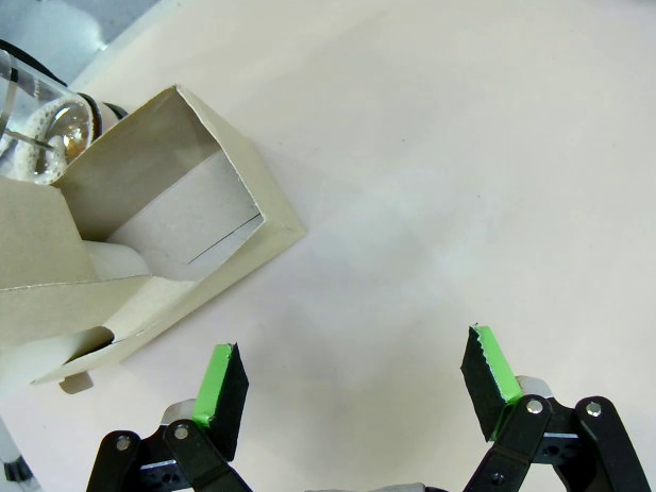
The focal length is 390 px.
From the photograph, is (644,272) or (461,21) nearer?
(644,272)

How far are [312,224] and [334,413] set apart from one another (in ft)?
0.410

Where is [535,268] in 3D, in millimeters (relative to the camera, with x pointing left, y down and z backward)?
(-134, 14, -224)

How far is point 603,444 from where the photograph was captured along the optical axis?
0.066m

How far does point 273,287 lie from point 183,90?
0.446 feet

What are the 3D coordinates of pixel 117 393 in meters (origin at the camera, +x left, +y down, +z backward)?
(0.169, 0.118, -0.262)

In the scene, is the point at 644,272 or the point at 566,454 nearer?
the point at 566,454

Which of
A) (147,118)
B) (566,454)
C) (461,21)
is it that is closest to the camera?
(566,454)

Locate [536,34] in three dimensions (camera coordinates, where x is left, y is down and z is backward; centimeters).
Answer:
(-15.9, -16.3, -23.4)

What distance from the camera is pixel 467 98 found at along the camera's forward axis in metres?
0.239

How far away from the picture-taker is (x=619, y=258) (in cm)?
21.5

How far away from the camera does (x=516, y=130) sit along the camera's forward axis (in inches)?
9.15

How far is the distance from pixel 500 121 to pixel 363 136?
0.095 m

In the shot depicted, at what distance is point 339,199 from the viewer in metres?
0.247

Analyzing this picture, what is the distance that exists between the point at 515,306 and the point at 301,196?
0.514 ft

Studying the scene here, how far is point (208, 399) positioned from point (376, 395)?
156mm

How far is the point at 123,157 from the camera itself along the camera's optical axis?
0.650 ft

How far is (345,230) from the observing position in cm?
24.5

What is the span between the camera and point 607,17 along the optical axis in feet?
0.736

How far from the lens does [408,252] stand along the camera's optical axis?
23.8 centimetres

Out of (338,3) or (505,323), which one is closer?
(505,323)

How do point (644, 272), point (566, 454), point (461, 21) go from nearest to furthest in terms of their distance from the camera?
1. point (566, 454)
2. point (644, 272)
3. point (461, 21)

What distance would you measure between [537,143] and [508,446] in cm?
22.0
